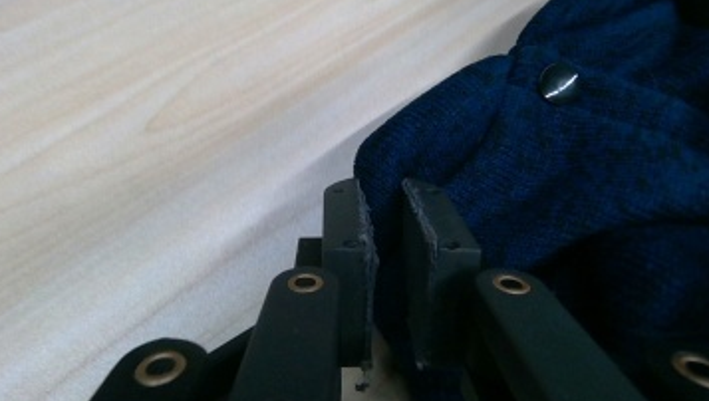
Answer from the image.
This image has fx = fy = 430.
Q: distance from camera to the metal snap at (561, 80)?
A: Approximately 0.112 m.
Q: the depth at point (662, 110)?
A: It's 0.106 m away.
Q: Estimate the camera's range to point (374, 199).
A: I'd say 0.094 m.
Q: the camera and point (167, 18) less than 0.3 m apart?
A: yes
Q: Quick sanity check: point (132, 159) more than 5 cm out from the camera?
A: yes
